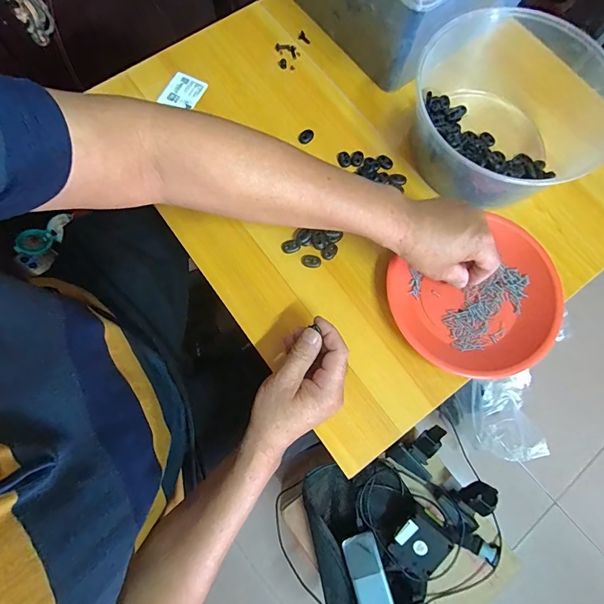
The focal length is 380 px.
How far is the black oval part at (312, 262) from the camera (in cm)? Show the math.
Opposite edges: (300, 260), (321, 262)
True size ≈ 2.5 cm
Size in pixels = √((321 − 300)² + (262 − 260)²) = 21 px
Distance = focal length × true size ÷ size in pixels = 380 × 2.5 ÷ 21 = 45.2 cm
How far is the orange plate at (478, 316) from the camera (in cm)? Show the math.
Opposite edges: (403, 338), (555, 269)
True size ≈ 19.3 cm
Size in pixels = √((555 − 403)² + (338 − 269)²) = 167 px
Distance = focal length × true size ÷ size in pixels = 380 × 19.3 ÷ 167 = 43.9 cm
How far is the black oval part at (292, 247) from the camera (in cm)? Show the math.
Opposite edges: (281, 246), (301, 246)
True size ≈ 2.4 cm
Size in pixels = 301 − 281 = 20 px
Distance = focal length × true size ÷ size in pixels = 380 × 2.4 ÷ 20 = 45.6 cm
